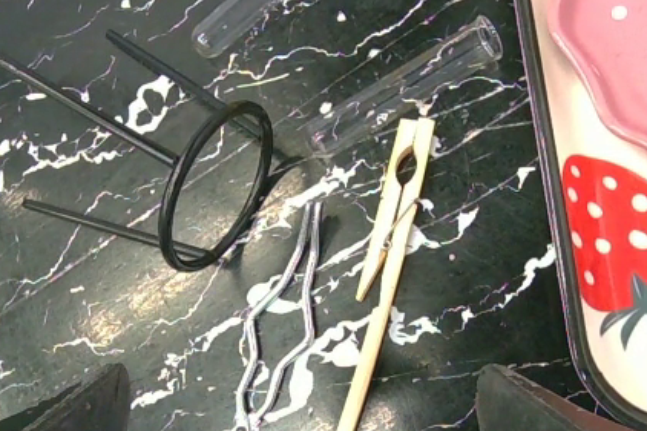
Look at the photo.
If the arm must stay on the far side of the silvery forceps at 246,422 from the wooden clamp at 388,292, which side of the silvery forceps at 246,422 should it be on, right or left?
Left

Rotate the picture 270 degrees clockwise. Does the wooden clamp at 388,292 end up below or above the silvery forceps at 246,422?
Above

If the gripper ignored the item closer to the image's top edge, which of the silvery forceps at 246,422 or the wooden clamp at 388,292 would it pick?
The silvery forceps

